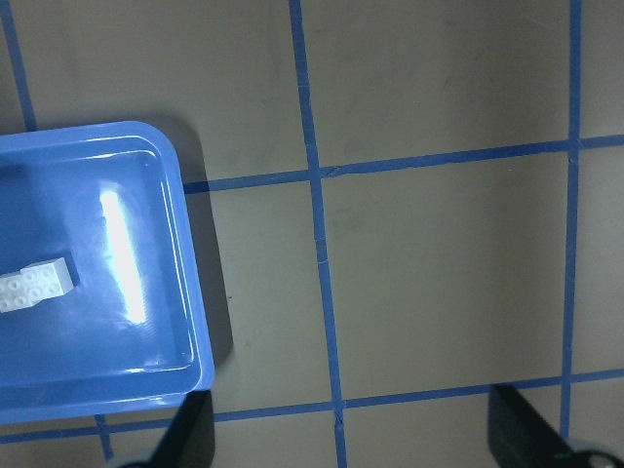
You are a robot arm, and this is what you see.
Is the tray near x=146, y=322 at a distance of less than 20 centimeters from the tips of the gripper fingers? No.
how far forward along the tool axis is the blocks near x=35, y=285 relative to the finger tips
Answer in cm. About 25.0 centimeters, forward only.
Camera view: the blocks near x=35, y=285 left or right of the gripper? Left, that's it.
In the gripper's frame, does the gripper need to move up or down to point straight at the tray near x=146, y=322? Move down.
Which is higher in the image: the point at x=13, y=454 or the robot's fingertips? The robot's fingertips are higher in the image.
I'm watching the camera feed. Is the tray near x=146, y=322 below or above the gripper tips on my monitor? The tray near x=146, y=322 appears above the gripper tips in the image.
